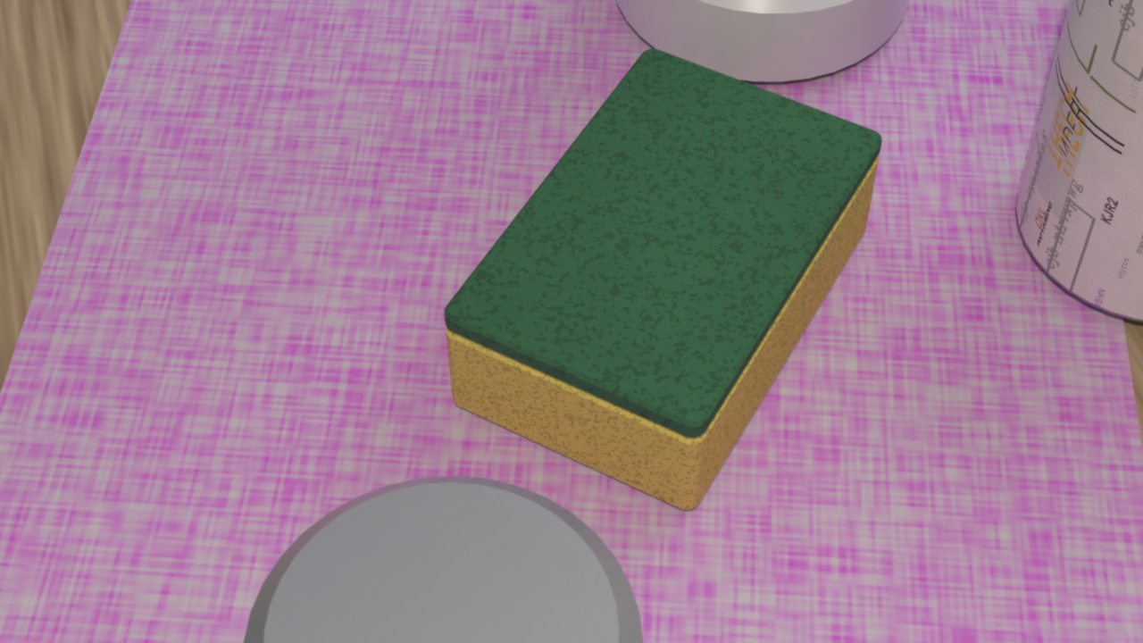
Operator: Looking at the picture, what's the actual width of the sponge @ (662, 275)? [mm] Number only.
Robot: 79
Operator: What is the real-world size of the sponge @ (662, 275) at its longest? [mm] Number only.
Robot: 116
